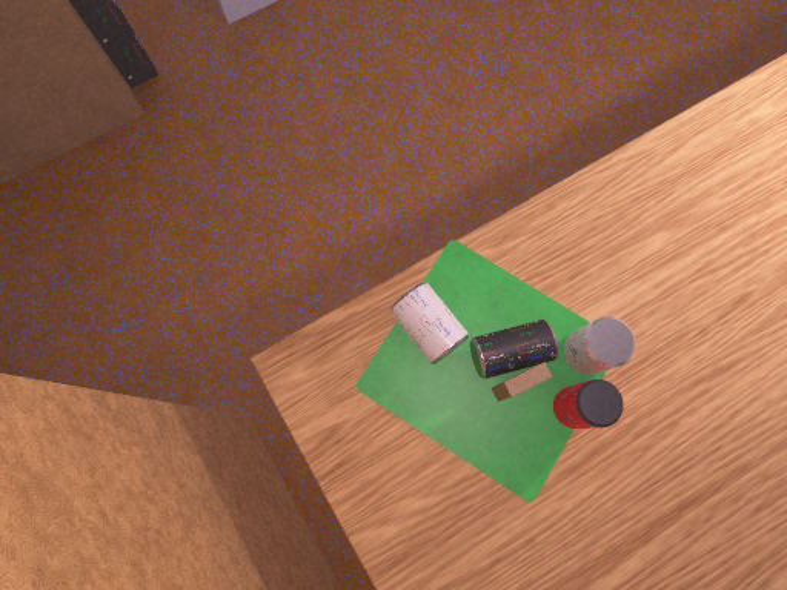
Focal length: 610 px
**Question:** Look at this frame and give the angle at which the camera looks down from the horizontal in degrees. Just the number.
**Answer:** 77

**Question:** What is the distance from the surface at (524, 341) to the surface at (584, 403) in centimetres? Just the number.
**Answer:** 12.7

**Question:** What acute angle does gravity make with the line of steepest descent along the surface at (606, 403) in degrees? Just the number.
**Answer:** 90

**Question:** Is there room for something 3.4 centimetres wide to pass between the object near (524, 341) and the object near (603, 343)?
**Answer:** no

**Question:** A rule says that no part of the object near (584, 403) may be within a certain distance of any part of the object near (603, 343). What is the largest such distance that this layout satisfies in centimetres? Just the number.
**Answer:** 2.1

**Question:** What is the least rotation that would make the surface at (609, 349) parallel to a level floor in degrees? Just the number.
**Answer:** 0

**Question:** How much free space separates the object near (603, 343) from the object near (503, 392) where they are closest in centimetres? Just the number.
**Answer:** 6.2

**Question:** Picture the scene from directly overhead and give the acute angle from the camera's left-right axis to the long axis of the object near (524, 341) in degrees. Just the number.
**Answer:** 15

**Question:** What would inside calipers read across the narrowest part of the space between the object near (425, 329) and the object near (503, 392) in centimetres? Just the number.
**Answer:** 8.2

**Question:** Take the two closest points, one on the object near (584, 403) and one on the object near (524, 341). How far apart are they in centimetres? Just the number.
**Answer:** 4.5

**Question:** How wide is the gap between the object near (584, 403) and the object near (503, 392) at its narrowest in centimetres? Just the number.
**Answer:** 3.7

